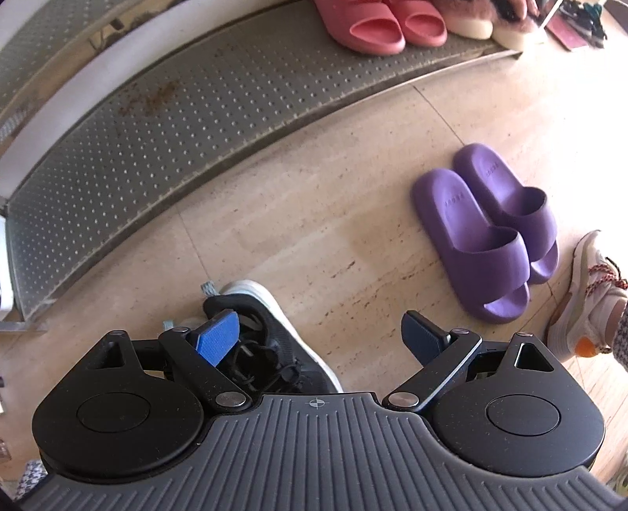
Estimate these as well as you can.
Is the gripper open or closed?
The gripper is open.
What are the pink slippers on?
The pink slippers are on a grey perforated shelf.
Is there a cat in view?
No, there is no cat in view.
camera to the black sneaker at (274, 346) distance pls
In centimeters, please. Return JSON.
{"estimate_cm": 29.8}
